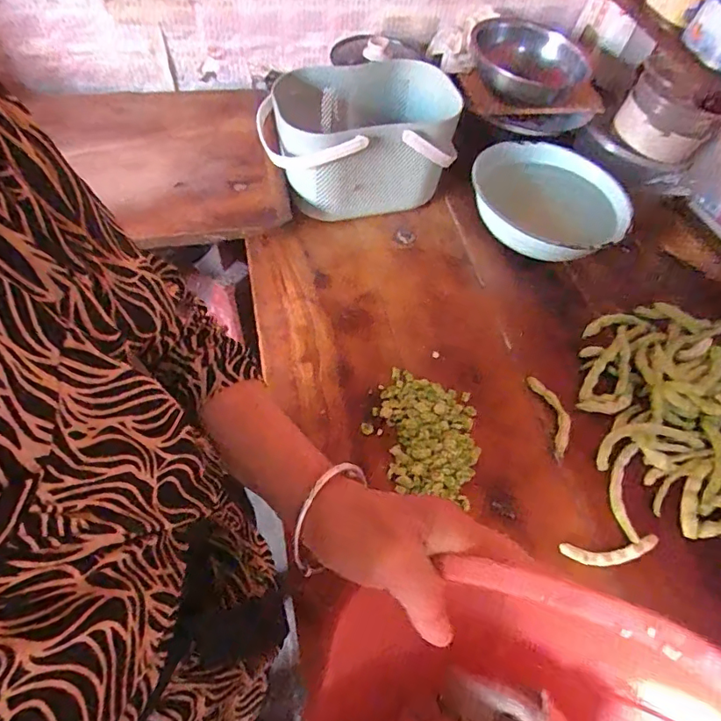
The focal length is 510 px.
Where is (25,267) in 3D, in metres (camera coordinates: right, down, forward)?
(-0.142, -0.039, 0.214)

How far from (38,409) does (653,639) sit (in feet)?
0.820

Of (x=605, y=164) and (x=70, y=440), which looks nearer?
(x=70, y=440)

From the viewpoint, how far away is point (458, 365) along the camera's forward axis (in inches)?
29.76

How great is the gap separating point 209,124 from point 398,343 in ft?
1.846

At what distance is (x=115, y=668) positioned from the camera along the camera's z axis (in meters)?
0.230

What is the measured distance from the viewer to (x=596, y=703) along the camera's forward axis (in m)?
0.289

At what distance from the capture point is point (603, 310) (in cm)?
85.4

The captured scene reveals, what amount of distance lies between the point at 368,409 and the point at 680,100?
0.780m

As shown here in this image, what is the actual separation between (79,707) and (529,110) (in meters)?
1.022

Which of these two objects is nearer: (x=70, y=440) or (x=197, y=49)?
(x=70, y=440)

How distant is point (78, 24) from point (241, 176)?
42.2 cm

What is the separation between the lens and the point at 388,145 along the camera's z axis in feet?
2.620

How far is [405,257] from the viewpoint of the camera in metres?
0.862

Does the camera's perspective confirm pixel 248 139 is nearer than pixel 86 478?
No

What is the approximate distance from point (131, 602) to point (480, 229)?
839 millimetres

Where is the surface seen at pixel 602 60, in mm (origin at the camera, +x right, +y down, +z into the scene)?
(499, -618, 1043)

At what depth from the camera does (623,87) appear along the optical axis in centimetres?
106.4

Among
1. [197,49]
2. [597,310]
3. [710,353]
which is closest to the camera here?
[710,353]

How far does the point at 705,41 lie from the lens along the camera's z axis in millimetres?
757

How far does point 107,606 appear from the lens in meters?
0.227

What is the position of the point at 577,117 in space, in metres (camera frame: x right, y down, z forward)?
(0.411, -0.459, 0.956)

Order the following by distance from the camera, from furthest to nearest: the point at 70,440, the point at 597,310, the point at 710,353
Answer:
the point at 597,310, the point at 710,353, the point at 70,440
